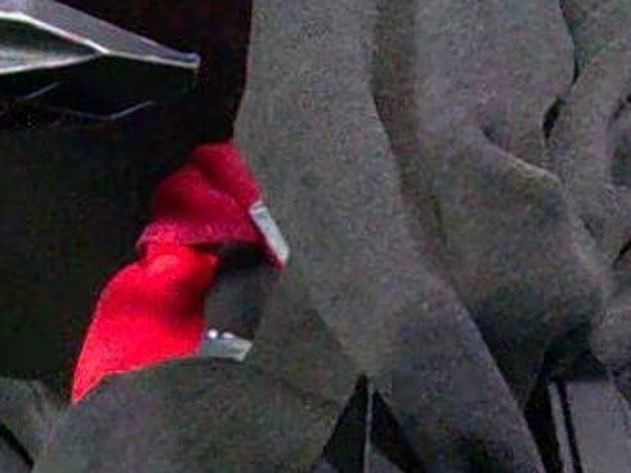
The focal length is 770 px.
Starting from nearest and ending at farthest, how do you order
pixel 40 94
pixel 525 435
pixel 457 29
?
pixel 525 435 → pixel 457 29 → pixel 40 94

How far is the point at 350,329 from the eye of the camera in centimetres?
8.2

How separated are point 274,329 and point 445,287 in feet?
0.142

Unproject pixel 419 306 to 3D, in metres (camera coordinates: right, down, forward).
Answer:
(0.011, 0.007, 0.077)

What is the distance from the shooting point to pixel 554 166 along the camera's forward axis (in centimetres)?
10.0

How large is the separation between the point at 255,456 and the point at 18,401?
10.7 centimetres

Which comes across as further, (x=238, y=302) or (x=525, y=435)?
(x=238, y=302)

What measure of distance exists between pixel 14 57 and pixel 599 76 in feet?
0.332

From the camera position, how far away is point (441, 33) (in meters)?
0.101

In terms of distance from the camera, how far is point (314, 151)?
91 millimetres

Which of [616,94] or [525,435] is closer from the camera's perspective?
[525,435]

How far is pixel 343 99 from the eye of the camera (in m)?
0.093

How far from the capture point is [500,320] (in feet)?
0.272

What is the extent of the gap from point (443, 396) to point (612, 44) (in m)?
0.069

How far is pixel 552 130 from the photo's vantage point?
0.104 meters

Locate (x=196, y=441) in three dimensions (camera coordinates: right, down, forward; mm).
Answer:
(-16, 29, 110)

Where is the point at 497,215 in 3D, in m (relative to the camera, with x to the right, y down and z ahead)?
(0.021, -0.002, 0.085)

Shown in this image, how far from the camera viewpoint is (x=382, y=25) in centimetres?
10.5

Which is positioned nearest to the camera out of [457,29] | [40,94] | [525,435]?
[525,435]

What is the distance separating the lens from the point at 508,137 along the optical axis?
0.311 feet

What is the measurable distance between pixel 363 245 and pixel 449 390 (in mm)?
19

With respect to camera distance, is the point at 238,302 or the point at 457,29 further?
the point at 238,302

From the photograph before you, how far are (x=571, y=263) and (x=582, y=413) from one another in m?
0.016
